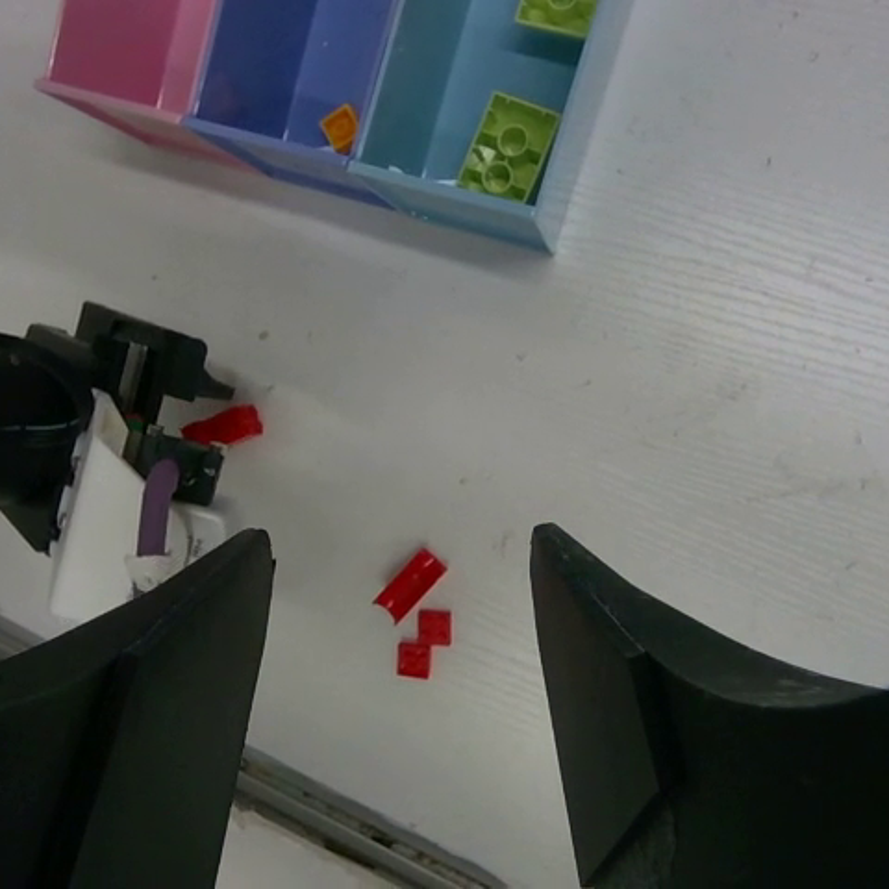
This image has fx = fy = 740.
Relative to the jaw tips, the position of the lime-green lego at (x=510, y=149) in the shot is higher.
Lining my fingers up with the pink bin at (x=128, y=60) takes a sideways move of 5 in to the left.
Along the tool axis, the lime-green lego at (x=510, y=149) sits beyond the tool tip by 9 in.
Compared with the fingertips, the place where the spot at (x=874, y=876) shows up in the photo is lower.
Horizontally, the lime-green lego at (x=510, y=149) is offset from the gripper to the right.
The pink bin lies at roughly 14 in from the camera.
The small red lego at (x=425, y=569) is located 8 in from the end effector's fingertips.
